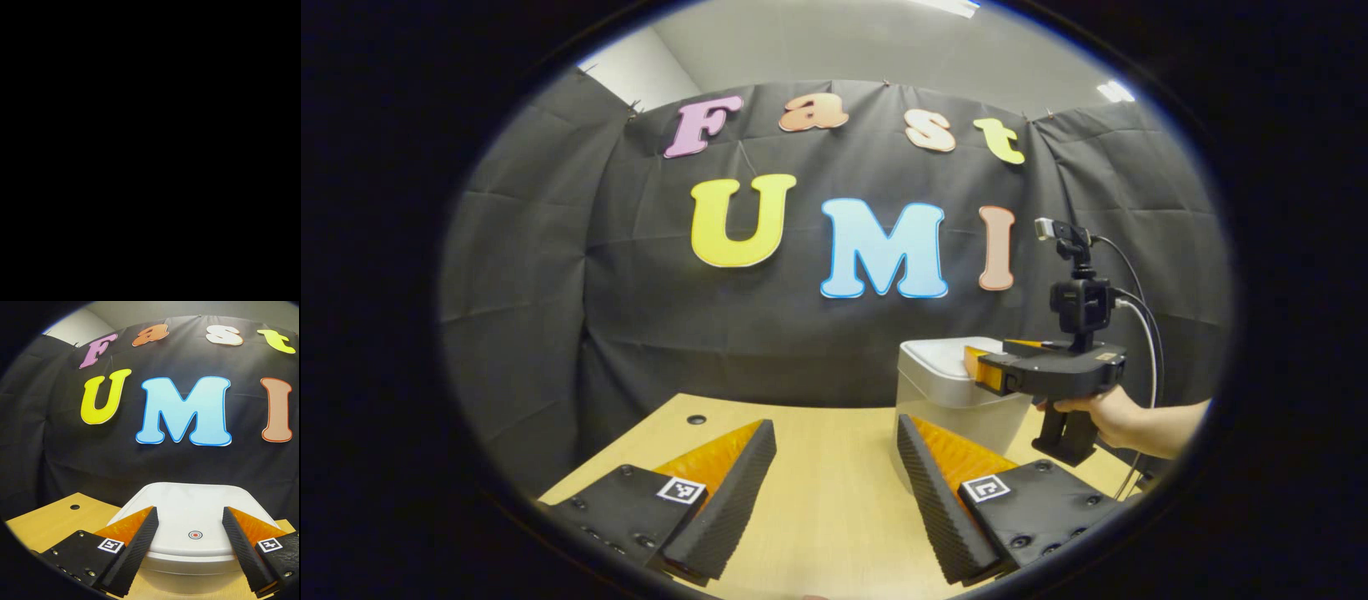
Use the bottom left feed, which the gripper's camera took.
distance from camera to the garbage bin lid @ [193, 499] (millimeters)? 206 millimeters
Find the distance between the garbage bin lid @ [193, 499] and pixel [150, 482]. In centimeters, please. 35.2 centimeters
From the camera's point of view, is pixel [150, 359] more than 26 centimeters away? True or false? True
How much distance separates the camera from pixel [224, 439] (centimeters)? 40.8 centimeters
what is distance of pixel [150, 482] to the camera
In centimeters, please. 54.7 centimeters
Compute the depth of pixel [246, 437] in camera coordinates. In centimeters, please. 38.7 centimeters
